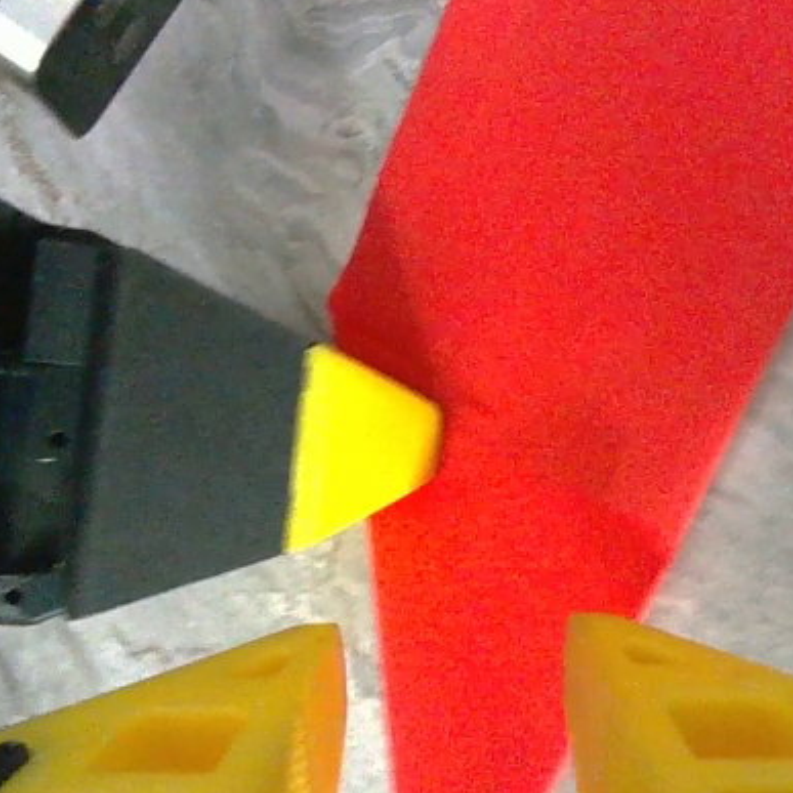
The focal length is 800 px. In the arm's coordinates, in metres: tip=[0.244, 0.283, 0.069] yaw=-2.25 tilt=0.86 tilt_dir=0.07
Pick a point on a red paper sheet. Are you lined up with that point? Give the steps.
Red paper sheet: pixel (656, 93)
Where the gripper would land, going straight down: (648, 599)
Gap right in the image ≈ 0.008 m
Gap up in the image ≈ 0.085 m
Image right, in the arm's axes = (cos(yaw), sin(yaw)) = (cos(-2.25), sin(-2.25)) = (-0.628, -0.778)
Image up, in the arm's axes = (-sin(yaw), cos(yaw)) = (0.778, -0.628)
Move = gap right · image right + gap up · image up = 0.008 · (-0.628, -0.778) + 0.085 · (0.778, -0.628) = (0.061, -0.060) m
Target = tip + move = (0.244, 0.283) + (0.061, -0.060) = (0.305, 0.223) m
Distance to move = √(0.061² + (-0.060)²) = 0.086 m
Lined up (within 0.02 m)? 0.086 ≥ 0.02, so no
